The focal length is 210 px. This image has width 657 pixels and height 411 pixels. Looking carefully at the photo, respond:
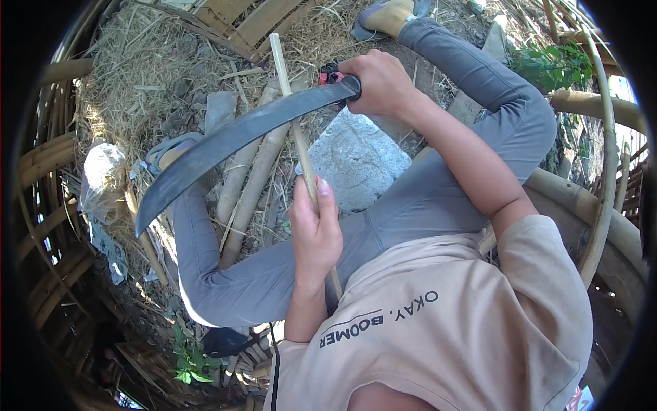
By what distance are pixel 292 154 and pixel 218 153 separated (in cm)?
38.6

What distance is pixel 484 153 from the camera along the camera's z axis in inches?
8.91

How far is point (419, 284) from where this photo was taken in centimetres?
22.7

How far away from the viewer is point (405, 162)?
0.438 meters

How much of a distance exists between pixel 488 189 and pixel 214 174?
69.6 cm

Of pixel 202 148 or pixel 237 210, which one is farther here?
pixel 237 210

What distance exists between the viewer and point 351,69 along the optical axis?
223mm

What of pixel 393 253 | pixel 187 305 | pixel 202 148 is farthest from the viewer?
pixel 187 305

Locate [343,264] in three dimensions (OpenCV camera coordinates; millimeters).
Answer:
(17, 94, 372)

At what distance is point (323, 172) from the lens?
1.470 feet

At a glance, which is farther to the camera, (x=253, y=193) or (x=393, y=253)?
(x=253, y=193)

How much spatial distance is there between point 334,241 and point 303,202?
5.8 cm

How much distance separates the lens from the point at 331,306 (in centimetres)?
39.0

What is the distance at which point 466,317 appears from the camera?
15.1cm

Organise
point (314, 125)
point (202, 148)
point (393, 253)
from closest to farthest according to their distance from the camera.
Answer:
point (202, 148) < point (393, 253) < point (314, 125)

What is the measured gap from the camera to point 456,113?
46.1cm

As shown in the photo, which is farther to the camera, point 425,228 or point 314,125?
point 314,125

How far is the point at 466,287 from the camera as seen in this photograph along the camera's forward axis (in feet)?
0.604

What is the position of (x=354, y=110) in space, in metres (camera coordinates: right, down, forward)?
(0.028, -0.137, 0.259)

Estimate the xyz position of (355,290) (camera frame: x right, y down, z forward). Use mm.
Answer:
(34, 126, 321)

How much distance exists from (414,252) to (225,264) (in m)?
0.567

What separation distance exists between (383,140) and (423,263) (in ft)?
0.887

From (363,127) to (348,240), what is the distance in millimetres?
235
